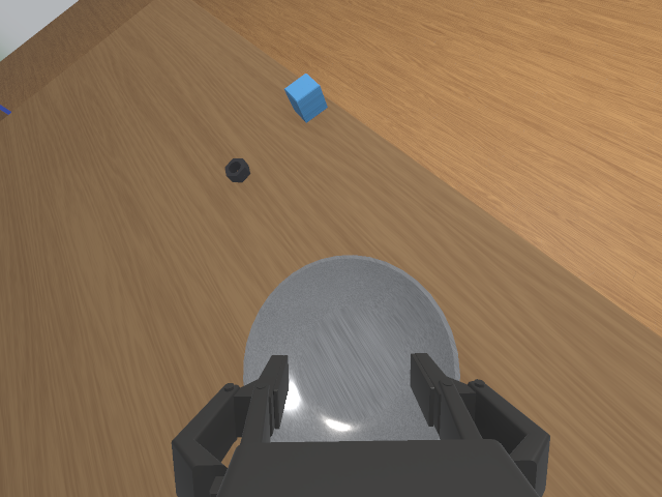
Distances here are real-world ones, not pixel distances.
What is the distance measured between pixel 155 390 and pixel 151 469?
0.064 meters

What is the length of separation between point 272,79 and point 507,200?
2.829 ft

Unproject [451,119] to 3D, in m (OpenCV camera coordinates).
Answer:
(0.475, -0.508, 1.134)

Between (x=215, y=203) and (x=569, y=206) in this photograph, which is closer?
(x=215, y=203)

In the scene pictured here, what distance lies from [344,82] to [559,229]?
1094 mm

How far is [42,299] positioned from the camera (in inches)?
14.78

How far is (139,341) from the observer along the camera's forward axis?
1.013 ft

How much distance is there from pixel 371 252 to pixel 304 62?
1.606m

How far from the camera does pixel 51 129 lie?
547mm

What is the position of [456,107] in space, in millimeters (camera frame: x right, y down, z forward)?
(502, -564, 1149)

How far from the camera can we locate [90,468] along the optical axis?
0.270m

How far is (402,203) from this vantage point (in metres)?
0.283

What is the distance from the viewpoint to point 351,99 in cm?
132.7

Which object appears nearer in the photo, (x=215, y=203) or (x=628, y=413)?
(x=628, y=413)

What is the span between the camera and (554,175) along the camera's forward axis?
3.087 ft

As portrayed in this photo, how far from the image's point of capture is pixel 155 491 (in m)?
0.246

